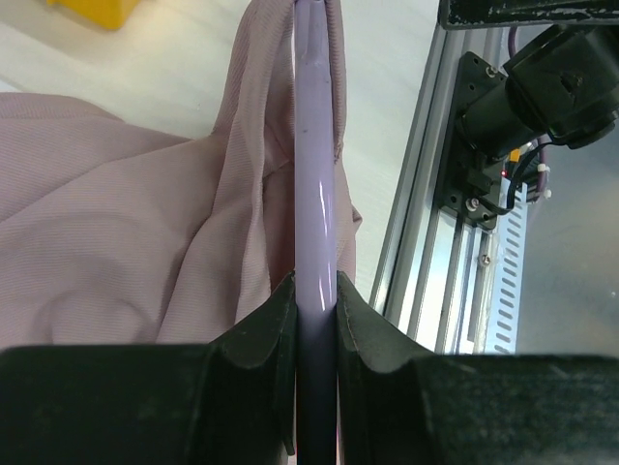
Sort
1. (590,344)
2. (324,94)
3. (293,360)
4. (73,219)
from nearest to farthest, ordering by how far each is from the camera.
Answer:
(293,360) → (324,94) → (73,219) → (590,344)

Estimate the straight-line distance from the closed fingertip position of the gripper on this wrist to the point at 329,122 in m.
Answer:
0.062

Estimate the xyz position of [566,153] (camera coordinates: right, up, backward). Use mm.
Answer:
(312, 98, -463)

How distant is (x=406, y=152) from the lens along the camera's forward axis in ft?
1.153

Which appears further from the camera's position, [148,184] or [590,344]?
[590,344]

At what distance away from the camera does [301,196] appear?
113 mm

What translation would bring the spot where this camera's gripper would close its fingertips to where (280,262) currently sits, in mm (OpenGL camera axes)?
(-22, 1, -88)

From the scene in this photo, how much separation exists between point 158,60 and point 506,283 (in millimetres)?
354

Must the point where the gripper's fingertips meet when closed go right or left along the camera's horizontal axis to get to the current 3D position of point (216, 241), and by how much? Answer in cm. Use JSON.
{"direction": "left", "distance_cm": 5.8}

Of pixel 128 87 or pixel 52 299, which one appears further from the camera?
pixel 128 87

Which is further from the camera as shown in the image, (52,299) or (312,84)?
(52,299)

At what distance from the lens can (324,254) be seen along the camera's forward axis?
0.108 metres

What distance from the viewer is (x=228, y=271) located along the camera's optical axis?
0.728 feet

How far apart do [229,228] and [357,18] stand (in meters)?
0.269

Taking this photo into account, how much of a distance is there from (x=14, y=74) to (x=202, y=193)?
13.5 centimetres

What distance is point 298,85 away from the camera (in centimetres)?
12.2

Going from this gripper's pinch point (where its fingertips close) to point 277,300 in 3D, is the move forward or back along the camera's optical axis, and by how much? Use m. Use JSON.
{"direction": "back", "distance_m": 0.039}

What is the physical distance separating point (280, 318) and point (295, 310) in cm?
1.0

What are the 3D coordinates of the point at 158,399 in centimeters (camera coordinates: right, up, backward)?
(-1.3, -1.4, -3.1)

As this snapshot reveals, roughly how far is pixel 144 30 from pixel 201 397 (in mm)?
308

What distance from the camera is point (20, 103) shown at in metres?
0.199

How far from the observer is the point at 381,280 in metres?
0.305

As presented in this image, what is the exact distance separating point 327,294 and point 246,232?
0.126 metres

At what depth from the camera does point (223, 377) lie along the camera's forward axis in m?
0.040

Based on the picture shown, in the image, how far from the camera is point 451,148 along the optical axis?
363mm

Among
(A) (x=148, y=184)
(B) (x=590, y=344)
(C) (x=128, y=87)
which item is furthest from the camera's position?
(B) (x=590, y=344)

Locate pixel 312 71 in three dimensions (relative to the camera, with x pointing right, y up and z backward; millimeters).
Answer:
(0, 52, -121)
